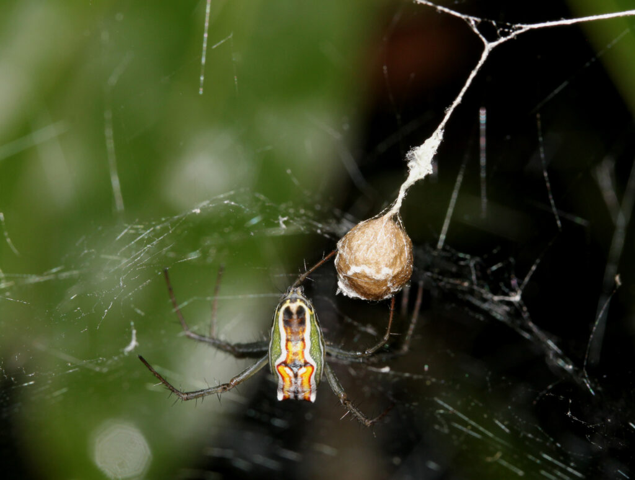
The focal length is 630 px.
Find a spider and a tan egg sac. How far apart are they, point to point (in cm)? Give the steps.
Spider: pixel (286, 350), depth ≈ 6.2 cm
Tan egg sac: pixel (374, 259), depth ≈ 5.6 cm
Offset across the image ≈ 1.2 cm
Depth offset = 6.2 − 5.6 = 0.6 cm
Distance = √(offset across the image² + depth offset²) = √(1.2² + 0.6²) = 1.3 cm
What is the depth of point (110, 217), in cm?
6.7
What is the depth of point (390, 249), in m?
0.06
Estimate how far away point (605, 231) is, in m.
0.08
